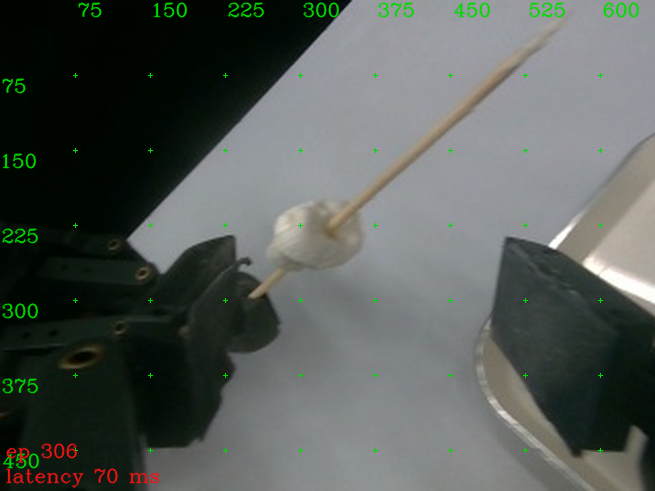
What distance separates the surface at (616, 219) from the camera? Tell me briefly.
It's 19.1 centimetres away.
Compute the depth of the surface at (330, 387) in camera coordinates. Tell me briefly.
It's about 22.9 centimetres away.
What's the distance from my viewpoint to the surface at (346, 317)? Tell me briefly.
It's about 24.7 centimetres away.
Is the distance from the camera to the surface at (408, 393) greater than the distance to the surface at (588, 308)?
yes
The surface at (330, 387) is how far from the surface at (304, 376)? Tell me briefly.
It comes to 1.9 centimetres.
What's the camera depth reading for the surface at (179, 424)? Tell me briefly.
7.5 centimetres, roughly.
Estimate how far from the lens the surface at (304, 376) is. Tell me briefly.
24.1 centimetres from the camera.
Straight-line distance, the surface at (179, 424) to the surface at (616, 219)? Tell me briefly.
Roughly 19.4 centimetres.
